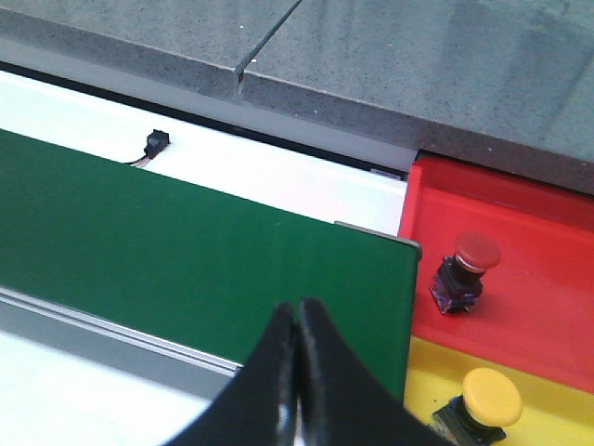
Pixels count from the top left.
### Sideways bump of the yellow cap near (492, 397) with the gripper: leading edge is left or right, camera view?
Right.

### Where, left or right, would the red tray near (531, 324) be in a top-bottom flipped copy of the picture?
Right.

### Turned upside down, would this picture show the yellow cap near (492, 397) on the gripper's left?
Yes.

